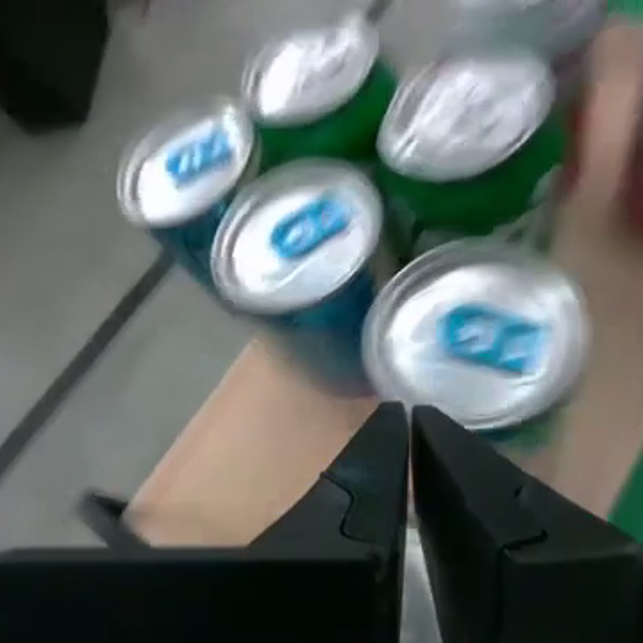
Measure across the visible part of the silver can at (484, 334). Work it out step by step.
Real size ≈ 5.2 cm
Edge pixels: (379, 296), (581, 369)
Apparent size = √((581 - 379)² + (369 - 296)²) = 215 px
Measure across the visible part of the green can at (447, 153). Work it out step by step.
Real size ≈ 6.3 cm
Edge pixels: (380, 162), (565, 140)
Apparent size = √((565 - 380)² + (162 - 140)²) = 186 px
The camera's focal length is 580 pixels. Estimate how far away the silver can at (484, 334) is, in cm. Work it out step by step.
Depth = focal length · real size / apparent size = 580 · 5.2 / 215 = 14.0 cm
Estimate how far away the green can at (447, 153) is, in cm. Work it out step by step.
Depth = focal length · real size / apparent size = 580 · 6.3 / 186 = 19.6 cm
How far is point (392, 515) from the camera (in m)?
0.064
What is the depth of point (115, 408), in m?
1.502
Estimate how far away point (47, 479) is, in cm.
146.1
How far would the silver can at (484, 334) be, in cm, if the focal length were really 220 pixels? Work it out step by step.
Depth = focal length · real size / apparent size = 220 · 5.2 / 215 = 5.3 cm
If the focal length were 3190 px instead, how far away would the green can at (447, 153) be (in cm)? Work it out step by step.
Depth = focal length · real size / apparent size = 3190 · 6.3 / 186 = 108.0 cm
